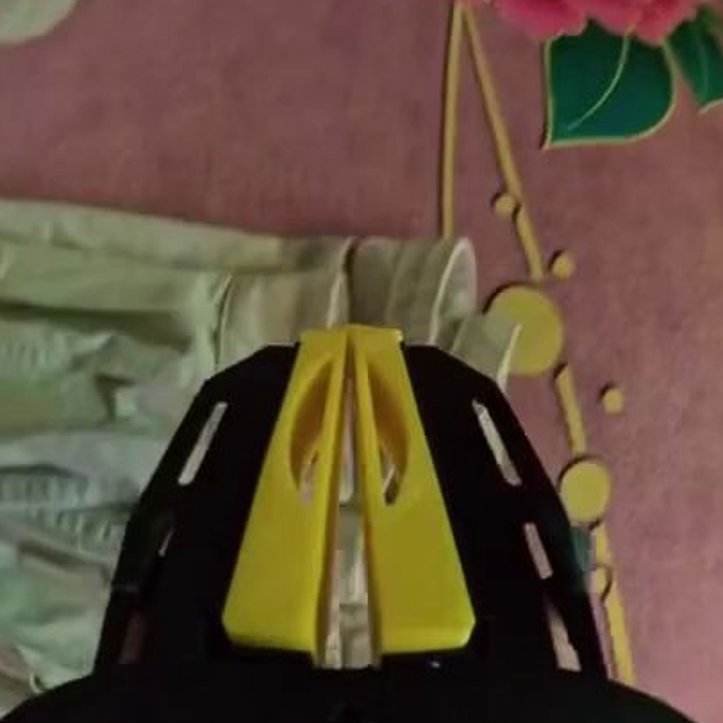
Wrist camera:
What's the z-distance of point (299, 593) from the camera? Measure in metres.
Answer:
0.065 m
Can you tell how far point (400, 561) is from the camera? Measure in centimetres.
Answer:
7.0 cm
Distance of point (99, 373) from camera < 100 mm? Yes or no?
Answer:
no
